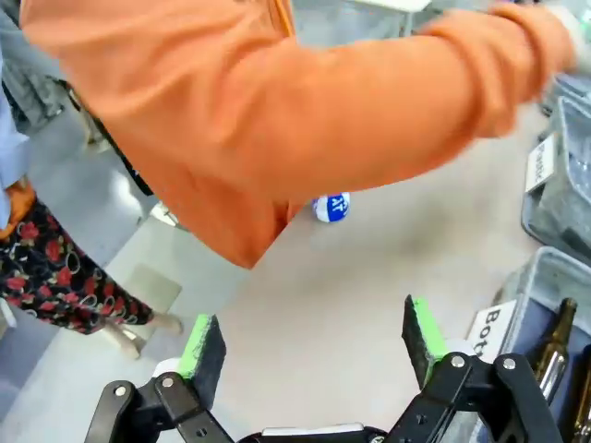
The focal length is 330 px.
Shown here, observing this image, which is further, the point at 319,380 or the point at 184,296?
the point at 184,296

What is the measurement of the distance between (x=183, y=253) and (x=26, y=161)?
3.056ft

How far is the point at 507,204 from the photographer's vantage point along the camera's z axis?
46.3 centimetres

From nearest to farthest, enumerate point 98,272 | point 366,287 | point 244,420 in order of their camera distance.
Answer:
point 244,420 → point 366,287 → point 98,272

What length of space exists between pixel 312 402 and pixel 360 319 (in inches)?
4.56

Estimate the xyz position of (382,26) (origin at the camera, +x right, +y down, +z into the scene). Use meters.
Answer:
(0.666, -1.553, 2.212)

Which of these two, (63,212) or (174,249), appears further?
(63,212)

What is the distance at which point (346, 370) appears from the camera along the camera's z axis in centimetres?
36.0

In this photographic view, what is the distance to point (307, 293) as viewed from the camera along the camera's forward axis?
1.372 feet

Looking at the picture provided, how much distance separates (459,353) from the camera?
0.096 meters

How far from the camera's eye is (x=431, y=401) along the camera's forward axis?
7.9cm

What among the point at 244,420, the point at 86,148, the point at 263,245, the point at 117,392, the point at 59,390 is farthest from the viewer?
the point at 86,148

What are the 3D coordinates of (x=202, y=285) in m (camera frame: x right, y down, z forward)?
(-0.391, 0.245, 1.343)

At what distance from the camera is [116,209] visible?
1.628 meters

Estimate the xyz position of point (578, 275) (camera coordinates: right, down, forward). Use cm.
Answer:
(36.7, 6.3, 32.2)

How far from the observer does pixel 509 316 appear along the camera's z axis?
0.305 metres

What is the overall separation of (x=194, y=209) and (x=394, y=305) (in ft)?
0.974

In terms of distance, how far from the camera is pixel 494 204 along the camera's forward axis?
0.464 m

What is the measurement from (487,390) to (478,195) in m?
0.465

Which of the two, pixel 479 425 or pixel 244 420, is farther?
pixel 244 420

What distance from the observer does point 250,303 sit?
41.7 centimetres

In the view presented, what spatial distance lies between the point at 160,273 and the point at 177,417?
4.695 feet

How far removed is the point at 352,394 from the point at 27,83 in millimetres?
3180
